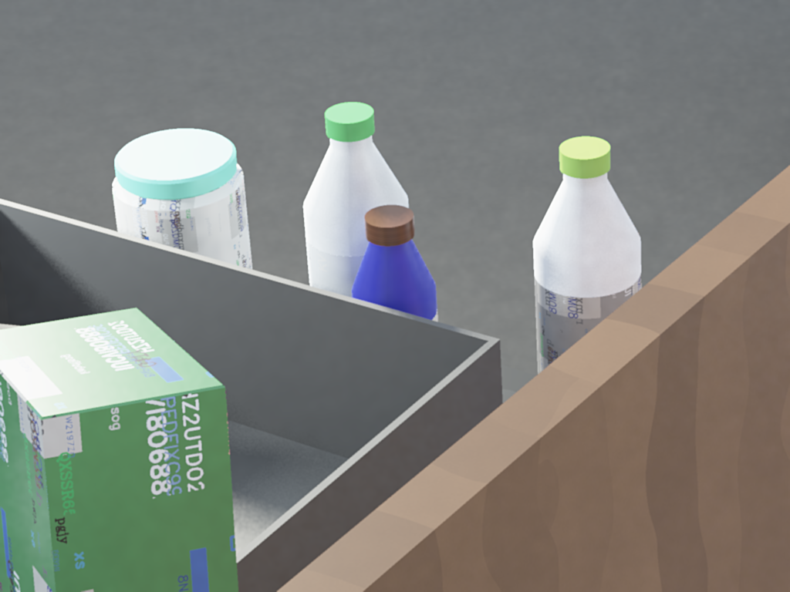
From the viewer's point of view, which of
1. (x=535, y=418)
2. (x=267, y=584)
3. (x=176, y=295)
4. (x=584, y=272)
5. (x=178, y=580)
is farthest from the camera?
(x=176, y=295)

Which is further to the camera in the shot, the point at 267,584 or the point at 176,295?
the point at 176,295

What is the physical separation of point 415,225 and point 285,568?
7.549 ft

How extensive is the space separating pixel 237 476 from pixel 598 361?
84.3 cm

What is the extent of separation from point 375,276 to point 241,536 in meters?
0.177

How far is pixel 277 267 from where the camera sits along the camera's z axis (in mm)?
3562

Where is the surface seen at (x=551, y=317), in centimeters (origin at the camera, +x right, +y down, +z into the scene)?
(9.5, 1.3, 155.0)

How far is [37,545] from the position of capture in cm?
86.0

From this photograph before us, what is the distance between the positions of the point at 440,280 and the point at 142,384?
8.703 ft

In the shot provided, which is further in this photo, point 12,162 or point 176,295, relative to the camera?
point 12,162

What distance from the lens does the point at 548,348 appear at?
1563mm

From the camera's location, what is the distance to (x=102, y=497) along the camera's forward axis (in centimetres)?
84.3

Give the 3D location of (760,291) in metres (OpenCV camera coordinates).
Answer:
(0.121, -0.001, 0.847)

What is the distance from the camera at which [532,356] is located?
331.0cm

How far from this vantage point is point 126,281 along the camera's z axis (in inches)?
65.34

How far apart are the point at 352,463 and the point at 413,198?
233.8cm

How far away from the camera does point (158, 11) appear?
4391 mm

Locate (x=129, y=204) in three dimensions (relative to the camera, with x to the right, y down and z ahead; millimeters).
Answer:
(-176, -61, 1690)

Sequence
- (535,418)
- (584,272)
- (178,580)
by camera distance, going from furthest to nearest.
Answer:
(584,272)
(178,580)
(535,418)

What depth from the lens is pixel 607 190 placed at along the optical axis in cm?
152.3

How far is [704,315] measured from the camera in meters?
0.817

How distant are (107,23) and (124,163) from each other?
270.1cm
